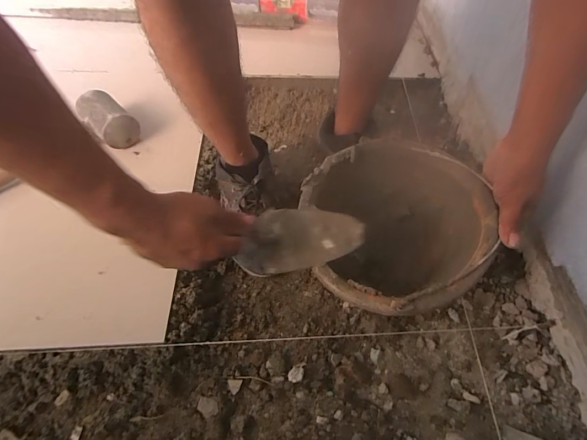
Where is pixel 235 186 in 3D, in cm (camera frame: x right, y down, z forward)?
(-9.2, -5.5, 55.6)

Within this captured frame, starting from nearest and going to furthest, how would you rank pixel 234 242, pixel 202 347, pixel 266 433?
1. pixel 234 242
2. pixel 266 433
3. pixel 202 347

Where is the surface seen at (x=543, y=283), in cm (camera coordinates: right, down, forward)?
(37.2, 9.4, 46.5)

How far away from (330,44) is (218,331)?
0.852 metres

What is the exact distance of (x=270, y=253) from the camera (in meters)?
0.447

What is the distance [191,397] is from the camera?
0.477 metres

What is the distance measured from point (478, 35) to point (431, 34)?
0.738ft

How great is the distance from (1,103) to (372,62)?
43.3cm

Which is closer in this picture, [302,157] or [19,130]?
[19,130]

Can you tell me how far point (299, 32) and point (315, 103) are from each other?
317 millimetres

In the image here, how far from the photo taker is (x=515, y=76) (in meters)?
0.518

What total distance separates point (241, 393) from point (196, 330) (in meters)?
0.110

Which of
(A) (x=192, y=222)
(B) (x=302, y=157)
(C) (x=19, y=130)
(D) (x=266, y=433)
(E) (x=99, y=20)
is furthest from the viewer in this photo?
(E) (x=99, y=20)

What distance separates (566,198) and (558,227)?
0.042 metres

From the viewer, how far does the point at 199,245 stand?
13.67 inches

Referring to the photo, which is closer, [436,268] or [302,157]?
[436,268]

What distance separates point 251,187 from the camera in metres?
0.540

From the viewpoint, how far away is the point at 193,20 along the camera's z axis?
367 millimetres

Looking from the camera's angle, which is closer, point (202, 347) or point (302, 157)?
point (202, 347)

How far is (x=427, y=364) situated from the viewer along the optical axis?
0.489 meters

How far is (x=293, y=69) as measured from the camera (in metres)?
0.976

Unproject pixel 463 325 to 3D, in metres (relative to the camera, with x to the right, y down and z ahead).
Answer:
(0.268, 0.165, 0.503)

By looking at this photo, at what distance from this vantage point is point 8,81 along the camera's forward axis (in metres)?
0.248
